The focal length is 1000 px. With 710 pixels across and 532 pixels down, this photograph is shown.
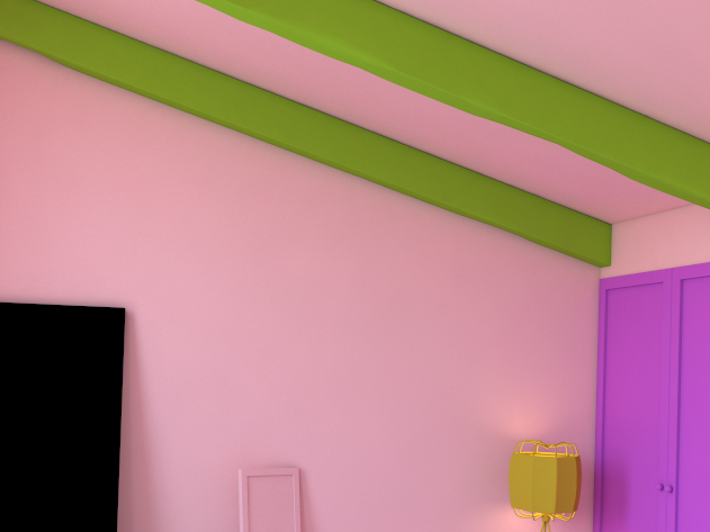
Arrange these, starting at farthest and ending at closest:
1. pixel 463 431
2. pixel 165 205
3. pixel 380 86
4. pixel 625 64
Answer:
pixel 463 431
pixel 165 205
pixel 380 86
pixel 625 64

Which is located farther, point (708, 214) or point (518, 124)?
point (708, 214)

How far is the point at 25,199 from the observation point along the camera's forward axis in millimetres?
5807

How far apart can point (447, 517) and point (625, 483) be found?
1.17 m

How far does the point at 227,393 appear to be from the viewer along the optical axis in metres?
6.03

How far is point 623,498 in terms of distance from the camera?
20.9 ft

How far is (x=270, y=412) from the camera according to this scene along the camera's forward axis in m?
6.10

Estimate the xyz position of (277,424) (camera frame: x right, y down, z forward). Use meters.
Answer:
(-0.48, 0.98, 6.10)

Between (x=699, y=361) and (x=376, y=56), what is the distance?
2698 millimetres

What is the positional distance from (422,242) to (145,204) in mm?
1771

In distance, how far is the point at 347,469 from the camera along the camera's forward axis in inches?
244

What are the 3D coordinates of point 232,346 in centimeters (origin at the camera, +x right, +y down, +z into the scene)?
(-75, 50, 607)

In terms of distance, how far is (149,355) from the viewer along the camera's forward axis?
592cm

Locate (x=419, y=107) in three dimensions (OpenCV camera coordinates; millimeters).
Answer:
(359, -886, 5666)

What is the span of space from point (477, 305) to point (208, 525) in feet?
7.30

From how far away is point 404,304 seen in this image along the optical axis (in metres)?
6.41

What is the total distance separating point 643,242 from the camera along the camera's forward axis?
637 cm

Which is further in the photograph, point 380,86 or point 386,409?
point 386,409

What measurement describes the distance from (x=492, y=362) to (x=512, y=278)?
22.8 inches

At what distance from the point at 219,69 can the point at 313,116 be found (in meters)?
0.63

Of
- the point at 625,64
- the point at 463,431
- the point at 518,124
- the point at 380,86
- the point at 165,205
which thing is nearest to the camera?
the point at 625,64

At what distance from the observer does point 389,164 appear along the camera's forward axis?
6.33 meters
